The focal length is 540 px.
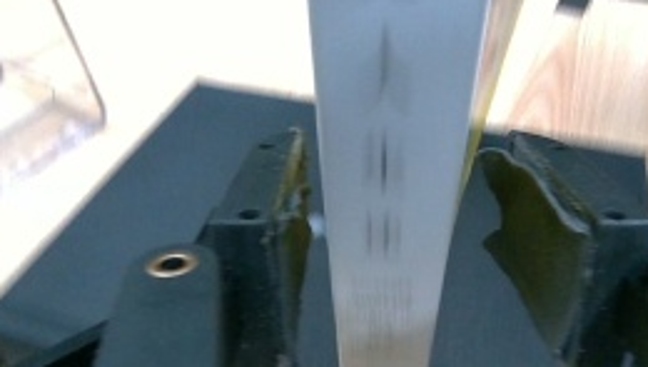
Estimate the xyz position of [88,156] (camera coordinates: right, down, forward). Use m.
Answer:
(-0.126, -0.015, 0.301)

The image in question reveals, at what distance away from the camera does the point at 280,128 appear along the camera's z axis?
9.55 inches

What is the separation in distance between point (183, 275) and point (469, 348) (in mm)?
114

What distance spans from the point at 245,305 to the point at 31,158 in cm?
26.6

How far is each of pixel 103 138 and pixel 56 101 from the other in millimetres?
55

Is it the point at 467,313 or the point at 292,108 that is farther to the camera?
the point at 292,108

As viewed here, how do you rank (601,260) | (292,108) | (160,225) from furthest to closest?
1. (292,108)
2. (160,225)
3. (601,260)

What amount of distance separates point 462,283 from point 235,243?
117 millimetres

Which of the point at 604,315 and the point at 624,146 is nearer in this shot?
the point at 604,315

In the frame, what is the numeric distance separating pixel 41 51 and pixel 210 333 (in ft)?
0.988

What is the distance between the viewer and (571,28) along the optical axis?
0.367 meters

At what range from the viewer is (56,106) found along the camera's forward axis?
33.6 centimetres

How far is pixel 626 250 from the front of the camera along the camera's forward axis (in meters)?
0.071

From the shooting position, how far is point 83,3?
1.450 feet

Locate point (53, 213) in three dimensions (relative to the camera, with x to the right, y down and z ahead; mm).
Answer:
(-129, 14, 270)

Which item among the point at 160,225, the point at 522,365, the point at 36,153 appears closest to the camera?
the point at 522,365

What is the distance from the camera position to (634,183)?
213mm

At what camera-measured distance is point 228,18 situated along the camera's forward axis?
40.7 cm

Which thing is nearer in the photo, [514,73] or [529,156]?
[529,156]

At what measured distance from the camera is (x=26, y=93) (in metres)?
0.349

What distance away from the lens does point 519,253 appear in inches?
3.68

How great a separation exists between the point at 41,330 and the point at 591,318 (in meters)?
0.167

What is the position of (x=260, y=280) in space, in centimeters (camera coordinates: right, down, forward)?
(-0.9, 1.4, 7.8)
